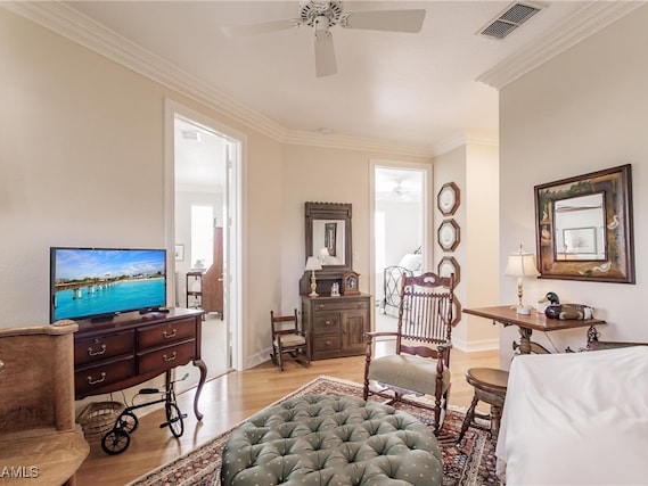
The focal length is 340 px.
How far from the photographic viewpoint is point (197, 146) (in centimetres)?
509

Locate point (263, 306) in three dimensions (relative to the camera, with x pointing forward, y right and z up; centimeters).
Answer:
(423, -75, -79)

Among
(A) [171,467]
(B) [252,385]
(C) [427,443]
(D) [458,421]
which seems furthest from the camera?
(B) [252,385]

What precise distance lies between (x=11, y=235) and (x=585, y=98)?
3.83 metres

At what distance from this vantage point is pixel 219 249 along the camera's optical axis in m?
7.04

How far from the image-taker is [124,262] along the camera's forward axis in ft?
7.99

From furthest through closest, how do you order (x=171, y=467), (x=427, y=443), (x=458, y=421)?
(x=458, y=421)
(x=171, y=467)
(x=427, y=443)

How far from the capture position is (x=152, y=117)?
2.92 metres

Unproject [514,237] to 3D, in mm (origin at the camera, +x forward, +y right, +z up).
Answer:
(2950, 1652, 49)

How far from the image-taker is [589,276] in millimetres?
2284

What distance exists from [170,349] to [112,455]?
28.1 inches

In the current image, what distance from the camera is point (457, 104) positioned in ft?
12.2

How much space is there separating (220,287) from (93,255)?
15.9 feet

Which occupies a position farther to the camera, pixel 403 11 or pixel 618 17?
pixel 618 17

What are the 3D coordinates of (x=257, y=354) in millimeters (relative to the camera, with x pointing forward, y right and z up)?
(4130, -802, -1356)

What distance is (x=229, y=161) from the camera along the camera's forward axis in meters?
3.97

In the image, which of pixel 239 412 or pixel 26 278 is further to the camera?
pixel 239 412

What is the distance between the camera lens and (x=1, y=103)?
2.03 metres

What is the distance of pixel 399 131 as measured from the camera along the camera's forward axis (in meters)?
4.61

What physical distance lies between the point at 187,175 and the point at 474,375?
640 centimetres

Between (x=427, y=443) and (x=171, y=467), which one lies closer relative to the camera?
(x=427, y=443)

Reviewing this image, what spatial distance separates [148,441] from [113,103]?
2.53 metres

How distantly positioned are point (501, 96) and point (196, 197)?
6622 millimetres
